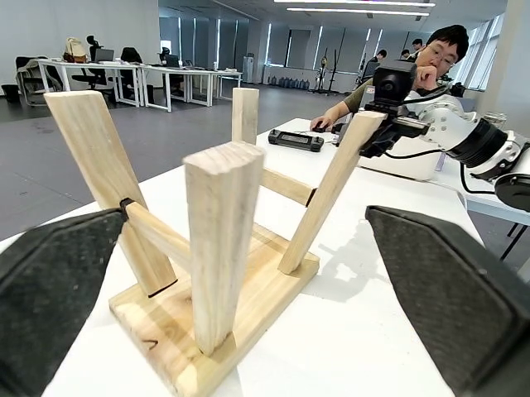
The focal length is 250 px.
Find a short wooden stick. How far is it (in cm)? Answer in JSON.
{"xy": [367, 121], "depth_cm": 25.6}
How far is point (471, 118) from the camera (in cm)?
35.8
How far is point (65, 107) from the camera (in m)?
0.161
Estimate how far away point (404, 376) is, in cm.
25.2
